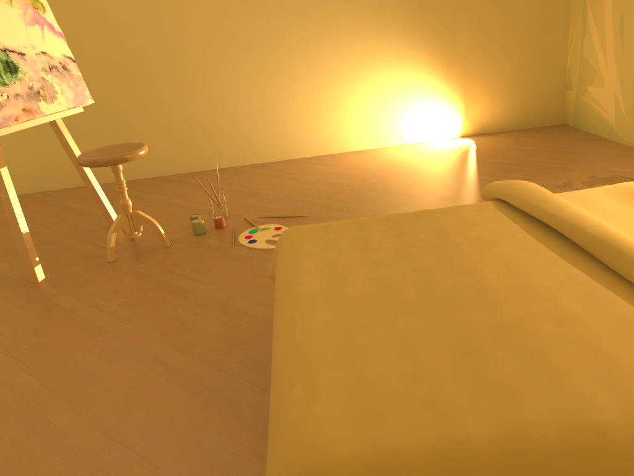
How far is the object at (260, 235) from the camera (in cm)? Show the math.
Endpoints: (238, 238), (288, 227)
Physical span ~ 27.5 cm
Apparent span = sqrt((288 - 238)**2 + (238 - 227)**2) = 51 px
Focal length ~ 550 px
Distance from the camera = focal length * physical span / apparent span = 550 * 27.5 / 51 = 296.6 cm
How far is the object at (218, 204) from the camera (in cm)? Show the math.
Endpoints: (223, 191), (227, 216)
Physical span ~ 15.1 cm
Apparent span = sqrt((227 - 223)**2 + (216 - 191)**2) = 25 px
Distance from the camera = focal length * physical span / apparent span = 550 * 15.1 / 25 = 332.2 cm
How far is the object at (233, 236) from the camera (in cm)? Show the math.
Endpoints: (233, 227), (233, 248)
Physical span ~ 11.3 cm
Apparent span = 248 - 227 = 21 px
Distance from the camera = focal length * physical span / apparent span = 550 * 11.3 / 21 = 296.0 cm
